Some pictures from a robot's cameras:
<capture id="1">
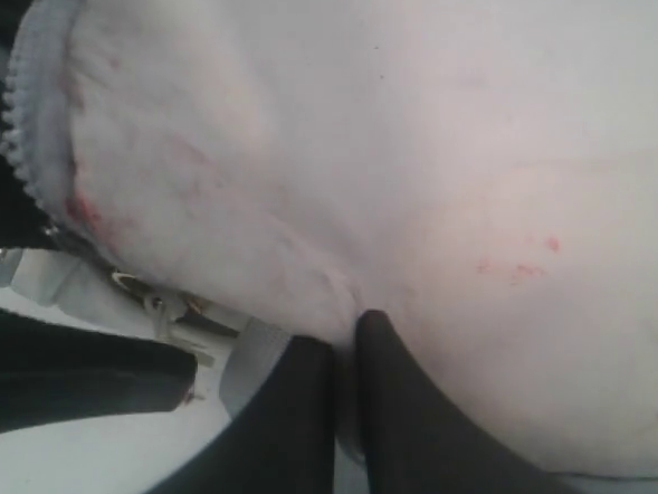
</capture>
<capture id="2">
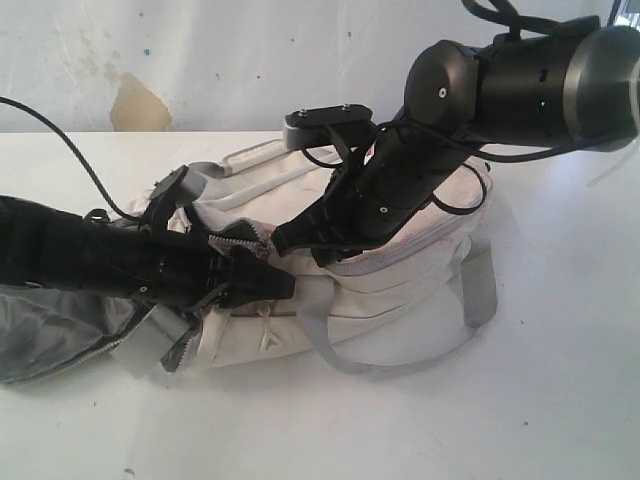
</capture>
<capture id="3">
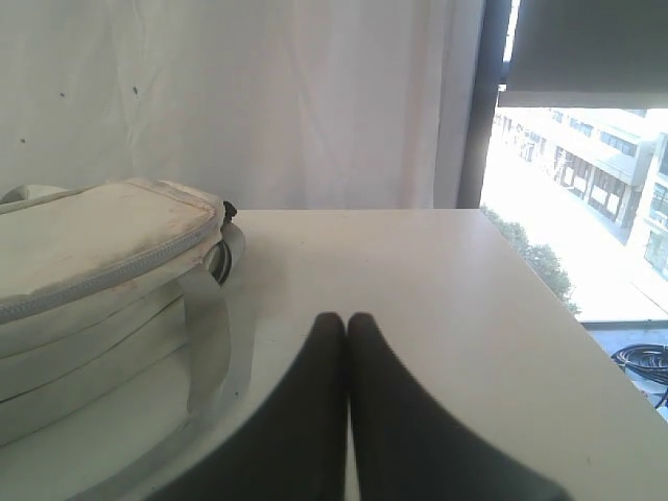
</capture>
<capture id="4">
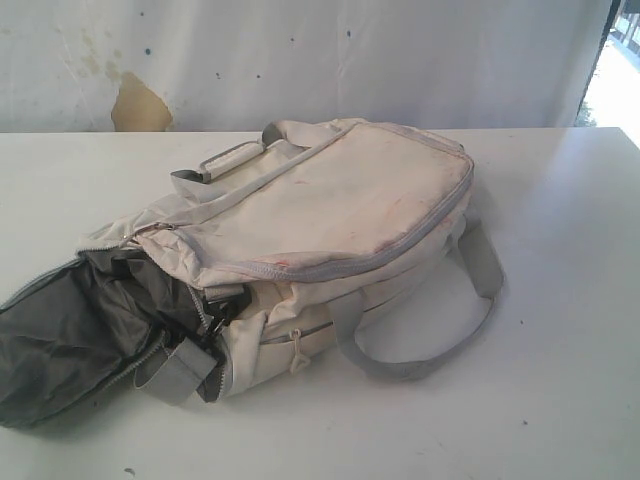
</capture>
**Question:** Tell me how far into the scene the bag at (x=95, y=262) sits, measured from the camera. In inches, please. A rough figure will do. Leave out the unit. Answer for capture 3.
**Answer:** 16

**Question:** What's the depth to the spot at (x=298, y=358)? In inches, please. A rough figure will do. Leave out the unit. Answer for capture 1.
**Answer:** 4

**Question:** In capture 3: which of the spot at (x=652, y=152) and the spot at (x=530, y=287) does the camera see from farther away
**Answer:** spot at (x=652, y=152)

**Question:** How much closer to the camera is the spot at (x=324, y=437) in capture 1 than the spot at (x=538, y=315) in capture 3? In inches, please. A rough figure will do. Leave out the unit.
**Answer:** 18

